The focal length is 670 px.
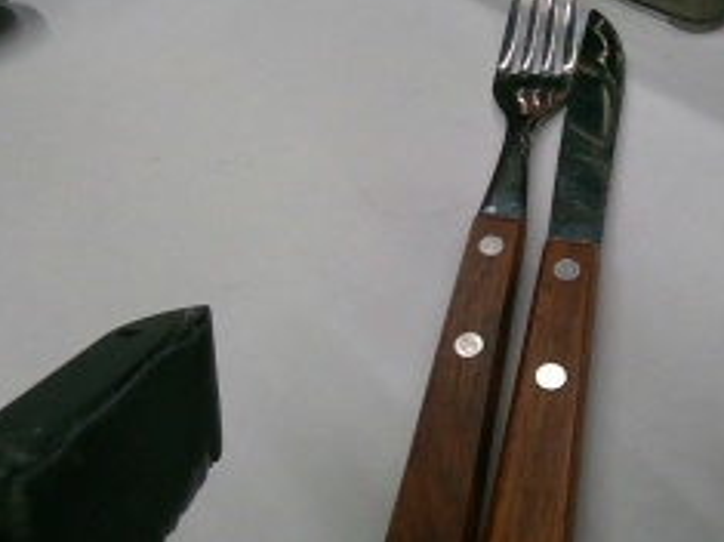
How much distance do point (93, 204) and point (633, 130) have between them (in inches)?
6.02

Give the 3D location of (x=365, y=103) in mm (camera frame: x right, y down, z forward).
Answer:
(2, -51, 207)

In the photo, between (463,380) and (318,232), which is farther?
(318,232)

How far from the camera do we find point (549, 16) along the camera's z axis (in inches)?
8.23

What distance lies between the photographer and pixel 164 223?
193 millimetres

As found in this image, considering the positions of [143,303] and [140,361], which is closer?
[140,361]

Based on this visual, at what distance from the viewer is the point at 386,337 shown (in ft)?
0.500

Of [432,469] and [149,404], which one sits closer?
[149,404]

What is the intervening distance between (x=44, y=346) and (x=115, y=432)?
0.397 feet

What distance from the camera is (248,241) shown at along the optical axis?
18.1cm

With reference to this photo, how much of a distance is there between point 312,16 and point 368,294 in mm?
127

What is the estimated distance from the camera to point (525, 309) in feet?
0.483

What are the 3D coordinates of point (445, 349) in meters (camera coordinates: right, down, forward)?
(0.017, 0.016, 0.135)

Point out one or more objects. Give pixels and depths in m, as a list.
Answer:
- wood-handled fork [516,97]: 0.190 m

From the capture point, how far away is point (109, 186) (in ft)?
0.682

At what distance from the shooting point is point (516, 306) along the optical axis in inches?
5.84

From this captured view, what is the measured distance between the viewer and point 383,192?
181 mm

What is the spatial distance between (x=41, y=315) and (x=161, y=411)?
0.123 metres
